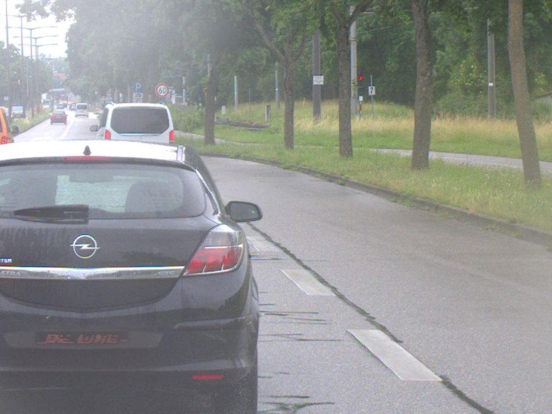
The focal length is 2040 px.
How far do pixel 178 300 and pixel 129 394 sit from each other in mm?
461

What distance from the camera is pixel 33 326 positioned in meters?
8.88

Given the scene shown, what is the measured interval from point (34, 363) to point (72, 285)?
0.38 metres

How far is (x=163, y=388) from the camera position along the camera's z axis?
29.6 ft

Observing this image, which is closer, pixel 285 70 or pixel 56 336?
pixel 56 336

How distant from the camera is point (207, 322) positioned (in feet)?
29.6

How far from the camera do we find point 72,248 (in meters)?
8.93

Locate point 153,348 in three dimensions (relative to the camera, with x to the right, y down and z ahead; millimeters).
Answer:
(-539, 615, 8948)

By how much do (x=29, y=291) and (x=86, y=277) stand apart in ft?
0.85

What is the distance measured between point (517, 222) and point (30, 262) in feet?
66.7

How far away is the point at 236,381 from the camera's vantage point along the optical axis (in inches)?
356

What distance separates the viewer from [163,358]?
901cm

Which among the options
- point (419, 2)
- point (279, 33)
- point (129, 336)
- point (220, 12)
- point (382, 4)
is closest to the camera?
point (129, 336)

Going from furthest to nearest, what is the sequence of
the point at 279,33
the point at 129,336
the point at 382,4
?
the point at 279,33 → the point at 382,4 → the point at 129,336

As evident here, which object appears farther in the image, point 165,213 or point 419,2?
point 419,2

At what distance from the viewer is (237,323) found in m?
9.10

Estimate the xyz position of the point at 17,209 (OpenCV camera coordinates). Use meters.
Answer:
(-1.16, 0.01, 9.09)

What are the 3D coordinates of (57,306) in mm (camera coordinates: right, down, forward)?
(-961, 437, 8978)

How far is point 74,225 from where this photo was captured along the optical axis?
895cm

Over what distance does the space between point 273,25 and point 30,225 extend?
2716 inches

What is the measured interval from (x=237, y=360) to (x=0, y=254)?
1.14 m

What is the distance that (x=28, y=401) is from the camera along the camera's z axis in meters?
8.93

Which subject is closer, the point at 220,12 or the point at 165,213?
the point at 165,213
